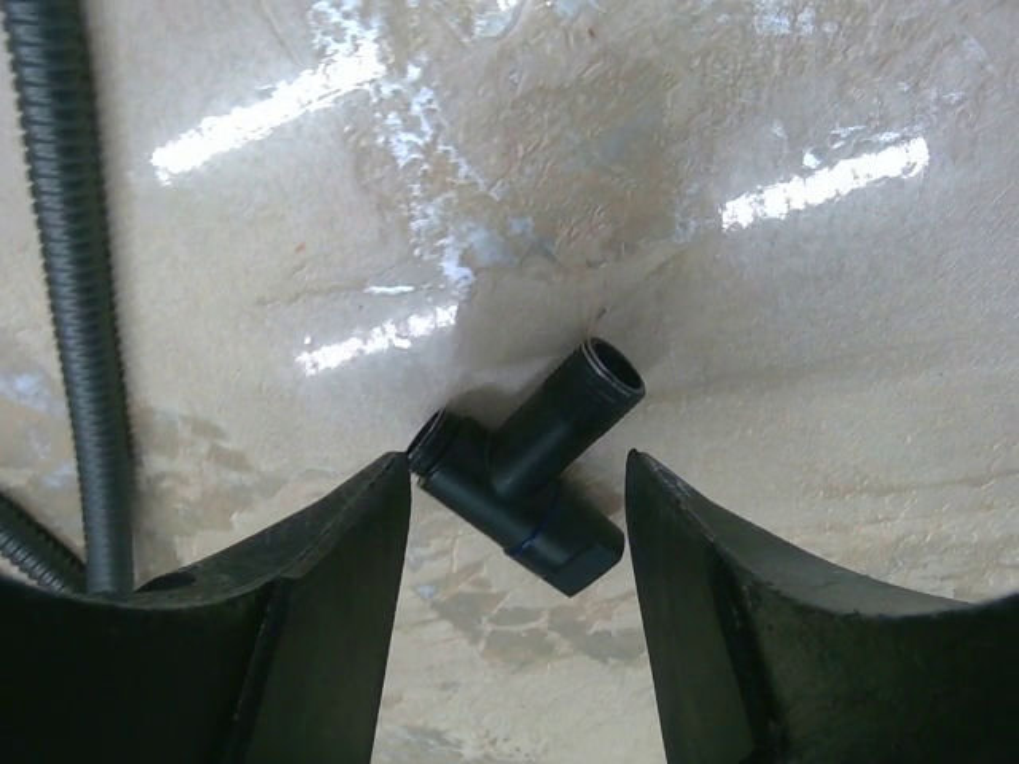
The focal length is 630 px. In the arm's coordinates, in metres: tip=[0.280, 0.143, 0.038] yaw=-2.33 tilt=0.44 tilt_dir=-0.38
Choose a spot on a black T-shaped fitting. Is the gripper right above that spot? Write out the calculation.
Black T-shaped fitting: pixel (534, 454)
Spot straight below the gripper: (523, 445)
Offset right in the picture ~ 0.003 m
Offset up in the picture ~ -0.001 m
Picture right, in the arm's axes = (cos(yaw), sin(yaw)) = (cos(-2.33), sin(-2.33)) = (-0.688, -0.725)
Picture up, in the arm's axes = (-sin(yaw), cos(yaw)) = (0.725, -0.688)
Move = offset right * picture right + offset up * picture up = 0.003 * (-0.688, -0.725) + (-0.001) * (0.725, -0.688) = (-0.003, -0.001) m
New position = tip + move = (0.280, 0.143) + (-0.003, -0.001) = (0.277, 0.142) m
Length of the move = sqrt((-0.003)**2 + (-0.001)**2) = 0.003 m
Lined up (within 0.02 m)? 0.003 < 0.02, so yes
